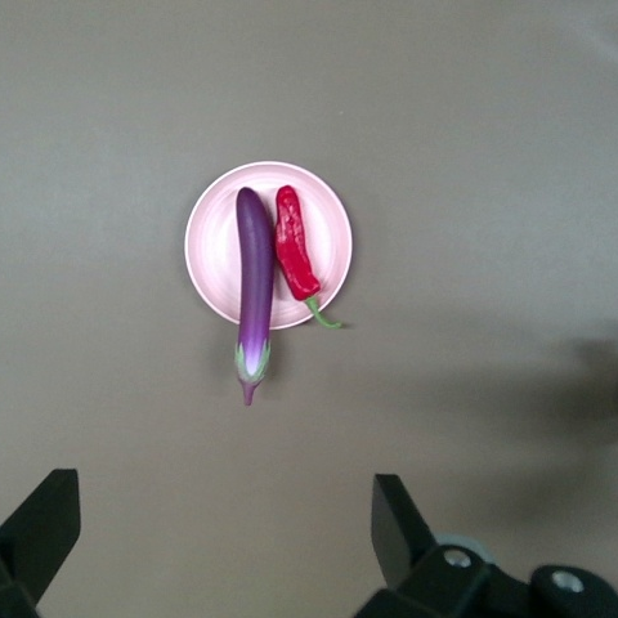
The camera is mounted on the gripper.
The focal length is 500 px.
**Are my finger tips less than 0.3 m off from the purple eggplant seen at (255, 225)? (Y/N)**
N.

**What's the left-right separation from the fingertips to the red chili pepper?**
0.050 m right.

**Teleop check: in the wrist view, should I jog up or down to line up with the red chili pepper, and how far?**
0.095 m up.

